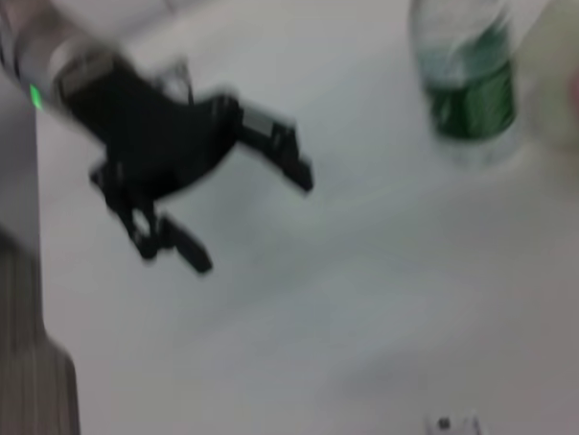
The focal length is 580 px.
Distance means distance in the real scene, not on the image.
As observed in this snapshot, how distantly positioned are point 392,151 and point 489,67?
0.391 feet

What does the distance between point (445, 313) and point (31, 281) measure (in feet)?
4.709

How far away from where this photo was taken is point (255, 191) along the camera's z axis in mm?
473

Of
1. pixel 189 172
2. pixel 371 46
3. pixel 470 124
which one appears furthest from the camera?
pixel 371 46

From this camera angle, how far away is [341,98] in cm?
51.2

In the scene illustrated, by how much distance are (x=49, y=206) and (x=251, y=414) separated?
31.4 centimetres

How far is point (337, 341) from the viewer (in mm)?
362

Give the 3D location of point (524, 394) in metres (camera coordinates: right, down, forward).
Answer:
(0.124, 0.093, 0.305)

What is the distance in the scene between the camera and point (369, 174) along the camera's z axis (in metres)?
0.443

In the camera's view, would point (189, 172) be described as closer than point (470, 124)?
Yes

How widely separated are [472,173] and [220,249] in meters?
0.194

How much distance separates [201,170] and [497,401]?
0.201m

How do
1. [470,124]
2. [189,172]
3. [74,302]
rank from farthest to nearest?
[74,302]
[470,124]
[189,172]

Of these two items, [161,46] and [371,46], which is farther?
[161,46]

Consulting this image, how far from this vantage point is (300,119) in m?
0.513

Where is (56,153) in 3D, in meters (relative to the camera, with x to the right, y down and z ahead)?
(-0.240, -0.066, 0.610)

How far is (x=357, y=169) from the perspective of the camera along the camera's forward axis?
17.74 inches

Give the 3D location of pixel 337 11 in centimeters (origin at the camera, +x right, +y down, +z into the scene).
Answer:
(5.0, -21.3, 60.4)

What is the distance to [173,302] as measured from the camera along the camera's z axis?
1.405ft

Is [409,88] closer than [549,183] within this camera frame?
No

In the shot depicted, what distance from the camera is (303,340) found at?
37.1 cm

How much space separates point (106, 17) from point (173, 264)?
0.413 metres

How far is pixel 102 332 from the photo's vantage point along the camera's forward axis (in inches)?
17.03
